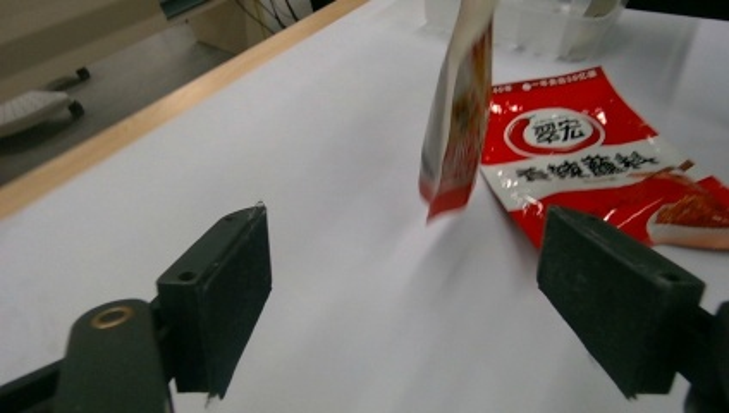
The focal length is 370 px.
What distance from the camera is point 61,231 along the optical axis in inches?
12.07

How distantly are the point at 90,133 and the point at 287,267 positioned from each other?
5.345ft

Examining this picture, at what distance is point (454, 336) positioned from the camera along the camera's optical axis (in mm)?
222

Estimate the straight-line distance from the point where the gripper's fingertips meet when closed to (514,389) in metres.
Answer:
0.144

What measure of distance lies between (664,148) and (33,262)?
0.511m

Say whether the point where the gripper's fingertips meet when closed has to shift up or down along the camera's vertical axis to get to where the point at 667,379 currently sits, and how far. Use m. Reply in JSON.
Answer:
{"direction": "down", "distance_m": 0.024}

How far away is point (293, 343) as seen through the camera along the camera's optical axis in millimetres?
228

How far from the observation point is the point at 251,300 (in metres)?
0.086

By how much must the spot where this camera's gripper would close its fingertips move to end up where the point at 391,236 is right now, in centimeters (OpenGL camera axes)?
(1.0, -1.4, -16.1)

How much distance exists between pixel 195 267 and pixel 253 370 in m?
0.176

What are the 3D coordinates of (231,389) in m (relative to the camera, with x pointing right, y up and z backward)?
(-0.077, -0.105, -0.213)

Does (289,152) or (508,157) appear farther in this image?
(289,152)

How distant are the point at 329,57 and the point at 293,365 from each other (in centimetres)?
37.3

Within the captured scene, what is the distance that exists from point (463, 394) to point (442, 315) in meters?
0.046

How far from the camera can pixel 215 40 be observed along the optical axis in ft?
6.065

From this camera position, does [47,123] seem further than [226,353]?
Yes

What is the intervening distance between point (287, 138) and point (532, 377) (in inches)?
11.07

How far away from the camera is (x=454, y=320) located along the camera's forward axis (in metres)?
0.228

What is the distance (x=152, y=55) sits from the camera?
189.4cm

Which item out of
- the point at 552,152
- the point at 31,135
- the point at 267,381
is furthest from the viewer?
the point at 31,135

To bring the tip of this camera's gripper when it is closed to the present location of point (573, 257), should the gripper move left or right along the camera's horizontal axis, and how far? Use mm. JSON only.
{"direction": "right", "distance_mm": 38}

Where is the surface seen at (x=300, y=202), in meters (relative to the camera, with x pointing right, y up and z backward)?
(-0.053, 0.004, -0.306)

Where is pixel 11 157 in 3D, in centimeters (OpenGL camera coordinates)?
(-134.6, 18.7, -141.0)

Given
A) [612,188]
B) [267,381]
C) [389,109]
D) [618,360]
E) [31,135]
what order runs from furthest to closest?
[31,135], [389,109], [612,188], [267,381], [618,360]

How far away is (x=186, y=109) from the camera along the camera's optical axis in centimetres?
44.8

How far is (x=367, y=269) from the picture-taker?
0.258 meters

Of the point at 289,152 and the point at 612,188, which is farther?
the point at 289,152
